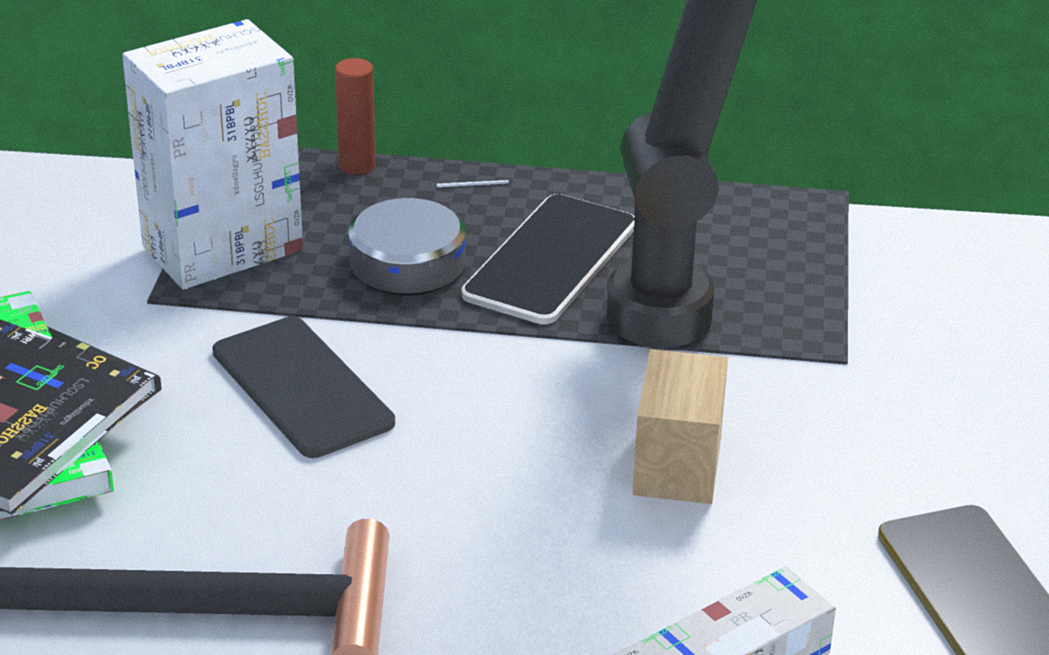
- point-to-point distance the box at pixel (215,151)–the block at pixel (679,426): 40 cm
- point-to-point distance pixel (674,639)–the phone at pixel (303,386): 36 cm
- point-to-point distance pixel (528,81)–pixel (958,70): 40 cm
